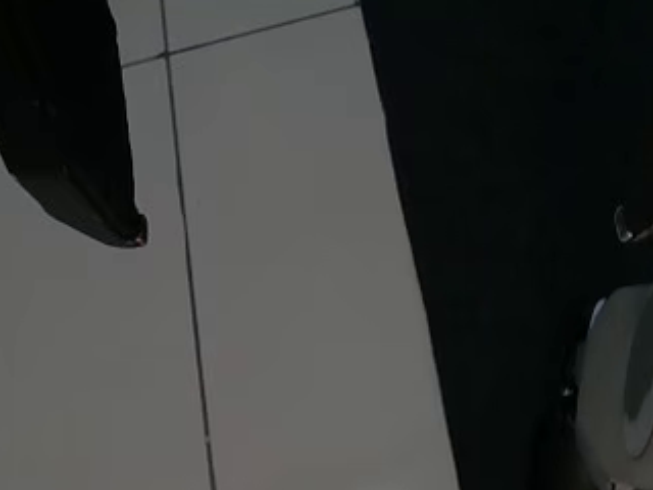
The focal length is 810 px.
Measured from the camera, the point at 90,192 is 9.1 cm away.
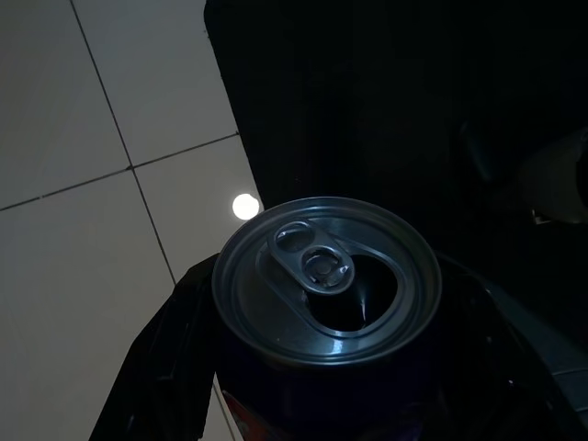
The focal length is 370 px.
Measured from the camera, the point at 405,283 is 7.3 cm away.
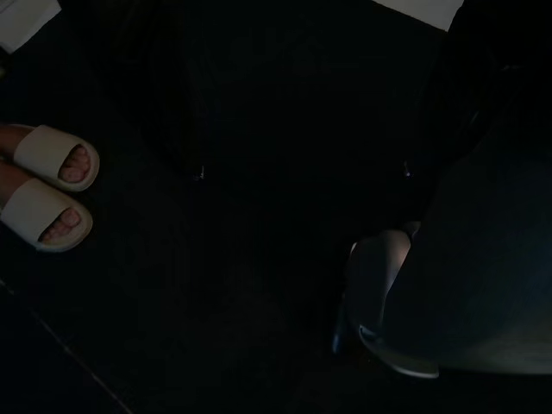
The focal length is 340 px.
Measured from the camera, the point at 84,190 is 56.8 cm away.
